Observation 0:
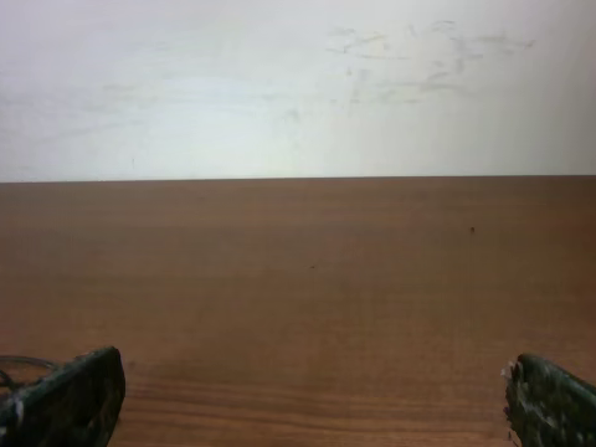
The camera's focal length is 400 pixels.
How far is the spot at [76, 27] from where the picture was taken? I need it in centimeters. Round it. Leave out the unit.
58
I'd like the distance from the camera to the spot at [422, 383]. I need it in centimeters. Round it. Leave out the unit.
29
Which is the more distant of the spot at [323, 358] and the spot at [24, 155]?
spot at [24, 155]
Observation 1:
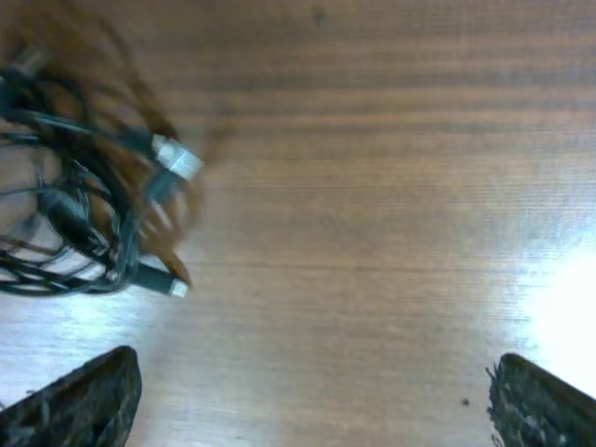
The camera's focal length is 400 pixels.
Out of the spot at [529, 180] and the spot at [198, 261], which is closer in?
spot at [529, 180]
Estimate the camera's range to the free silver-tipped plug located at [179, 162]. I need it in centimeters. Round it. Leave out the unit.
21
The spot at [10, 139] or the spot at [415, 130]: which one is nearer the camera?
spot at [415, 130]
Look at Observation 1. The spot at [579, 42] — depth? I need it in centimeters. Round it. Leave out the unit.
15
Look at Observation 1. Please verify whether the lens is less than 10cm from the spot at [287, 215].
no
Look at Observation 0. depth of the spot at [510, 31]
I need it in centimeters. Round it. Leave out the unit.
51
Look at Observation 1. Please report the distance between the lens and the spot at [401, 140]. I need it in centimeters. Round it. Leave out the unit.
18
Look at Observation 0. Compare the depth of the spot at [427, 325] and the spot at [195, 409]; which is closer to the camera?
spot at [195, 409]
